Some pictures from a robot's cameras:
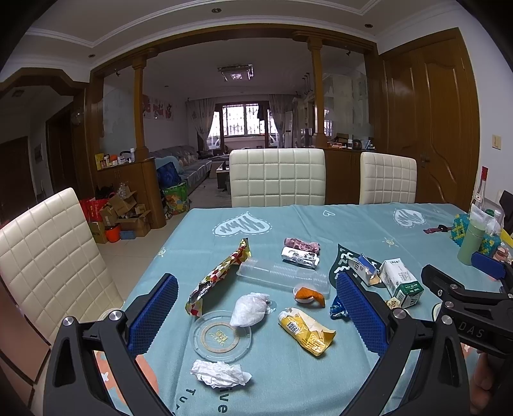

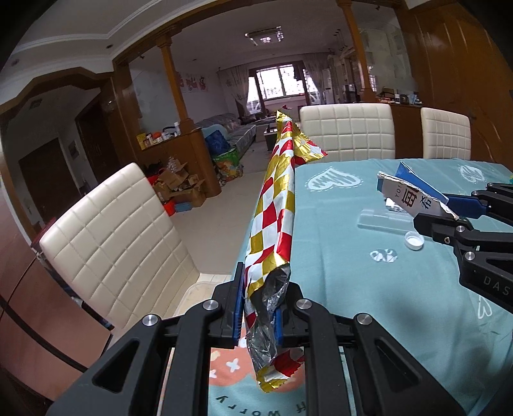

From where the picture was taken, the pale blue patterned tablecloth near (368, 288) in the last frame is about 24.3 centimetres away.
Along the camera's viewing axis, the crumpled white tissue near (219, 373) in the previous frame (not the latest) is 16.9 centimetres out.
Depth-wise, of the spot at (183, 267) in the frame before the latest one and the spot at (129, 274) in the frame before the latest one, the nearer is the spot at (183, 267) in the frame before the latest one.
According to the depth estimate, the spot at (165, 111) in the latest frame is 214.9 centimetres from the camera.
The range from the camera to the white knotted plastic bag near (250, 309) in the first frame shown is 26.4 centimetres.
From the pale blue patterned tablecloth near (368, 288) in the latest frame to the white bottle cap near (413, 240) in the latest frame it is 14.5 centimetres.
